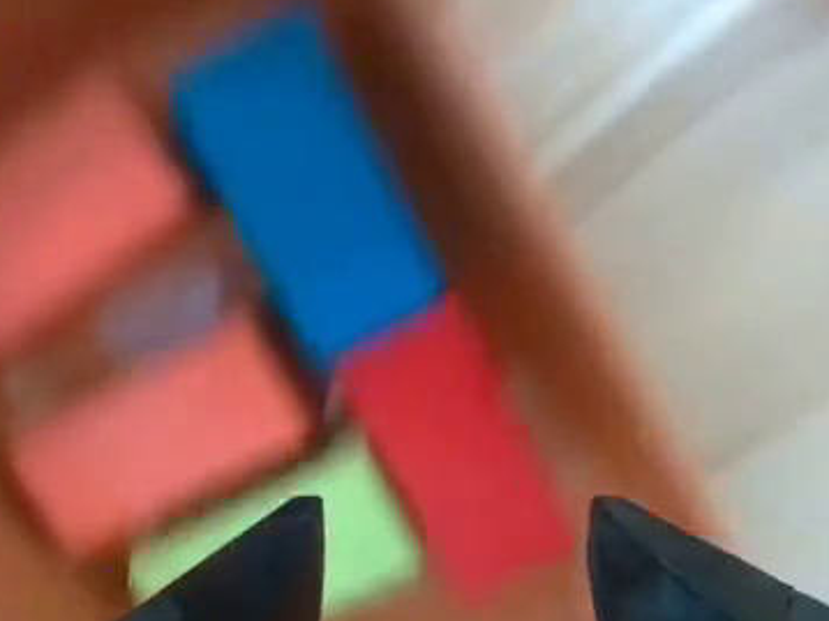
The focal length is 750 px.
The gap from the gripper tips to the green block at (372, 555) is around 0.070 metres.
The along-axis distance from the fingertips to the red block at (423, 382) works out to 0.055 metres.
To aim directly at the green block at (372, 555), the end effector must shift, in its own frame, down.
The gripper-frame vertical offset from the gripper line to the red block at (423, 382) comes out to 0.005 metres up.
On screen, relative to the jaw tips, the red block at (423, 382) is higher.
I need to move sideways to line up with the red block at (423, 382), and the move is 0.004 metres left.
